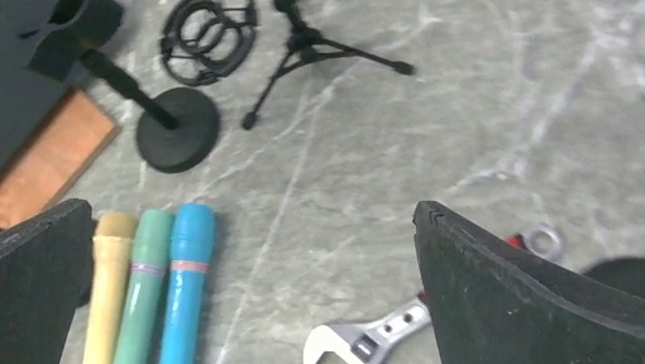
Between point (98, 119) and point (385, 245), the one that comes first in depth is point (385, 245).
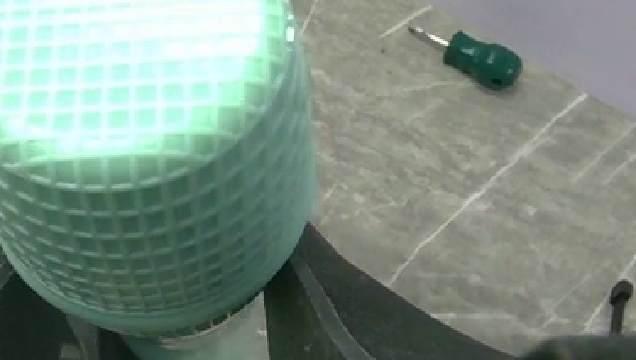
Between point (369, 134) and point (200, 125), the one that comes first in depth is point (200, 125).
